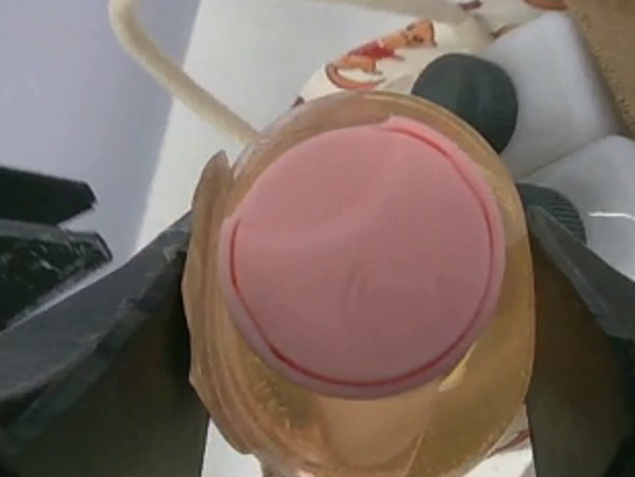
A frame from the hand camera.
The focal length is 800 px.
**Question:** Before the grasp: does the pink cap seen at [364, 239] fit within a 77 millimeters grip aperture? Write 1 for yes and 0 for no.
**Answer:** 1

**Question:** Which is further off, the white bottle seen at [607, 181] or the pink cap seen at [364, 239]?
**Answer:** the white bottle

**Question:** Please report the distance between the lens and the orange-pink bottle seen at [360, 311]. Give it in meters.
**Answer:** 0.096 meters

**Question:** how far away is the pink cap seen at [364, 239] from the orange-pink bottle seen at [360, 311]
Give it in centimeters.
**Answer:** 0.9 centimeters

